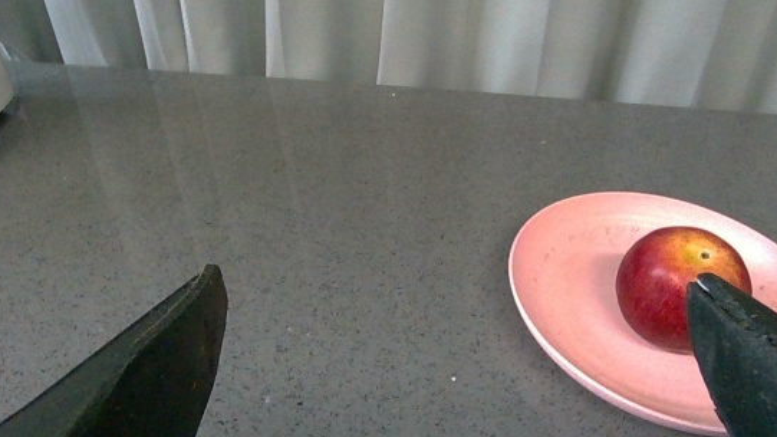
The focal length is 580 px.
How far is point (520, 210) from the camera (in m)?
0.524
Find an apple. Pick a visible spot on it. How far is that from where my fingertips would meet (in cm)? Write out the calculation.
Where the fingertips would meet: at (448, 290), depth ≈ 10.2 cm
Apple: at (672, 255), depth ≈ 36.4 cm
Forward = object depth - fingertip depth = 36.4 - 10.2 = 26.2 cm
Right of the fingertips ≈ 16.7 cm
Down from the fingertips ≈ 3.3 cm
Distance = √(forward² + right² + down²) = √(26.2² + 16.7² + 3.3²) = 31.2 cm
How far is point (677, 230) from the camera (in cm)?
38.0
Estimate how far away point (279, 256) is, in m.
0.469
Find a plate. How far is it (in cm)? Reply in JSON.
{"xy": [569, 247], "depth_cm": 47.1}
